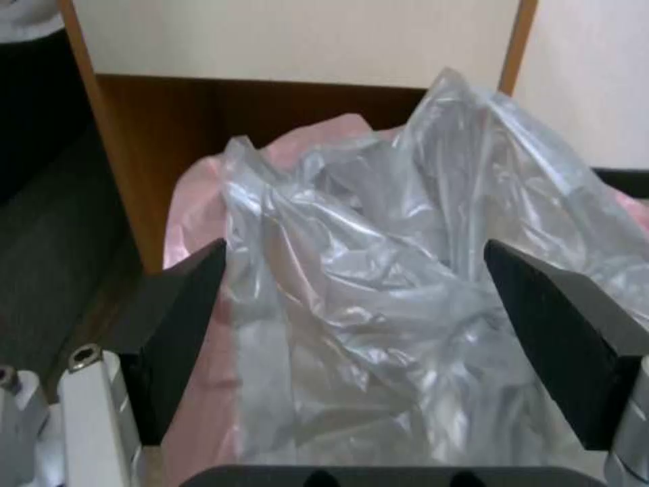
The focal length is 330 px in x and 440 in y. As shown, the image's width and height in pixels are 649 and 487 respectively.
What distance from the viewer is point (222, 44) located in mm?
278

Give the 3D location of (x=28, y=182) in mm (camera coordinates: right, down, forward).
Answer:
(-314, -46, 346)

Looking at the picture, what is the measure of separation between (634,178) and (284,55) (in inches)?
30.07

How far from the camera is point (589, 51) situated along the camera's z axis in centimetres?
56.5

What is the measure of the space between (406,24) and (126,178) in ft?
1.00

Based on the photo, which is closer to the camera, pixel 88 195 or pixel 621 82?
pixel 88 195

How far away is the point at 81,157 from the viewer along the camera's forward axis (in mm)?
457

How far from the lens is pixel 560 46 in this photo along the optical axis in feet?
1.85

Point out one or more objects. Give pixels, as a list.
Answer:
- crinkled grey film (378, 298)

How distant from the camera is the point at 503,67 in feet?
0.91

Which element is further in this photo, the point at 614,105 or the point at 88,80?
the point at 614,105

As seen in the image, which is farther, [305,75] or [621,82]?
[621,82]

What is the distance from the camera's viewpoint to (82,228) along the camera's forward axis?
0.47m

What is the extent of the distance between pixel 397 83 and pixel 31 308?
0.45 m

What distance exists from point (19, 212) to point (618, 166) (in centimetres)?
97.5

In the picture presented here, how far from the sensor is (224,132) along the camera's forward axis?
2.056 feet

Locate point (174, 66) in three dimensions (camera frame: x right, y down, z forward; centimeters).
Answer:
(-13.3, -11.5, 29.0)

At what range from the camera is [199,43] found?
27.9cm
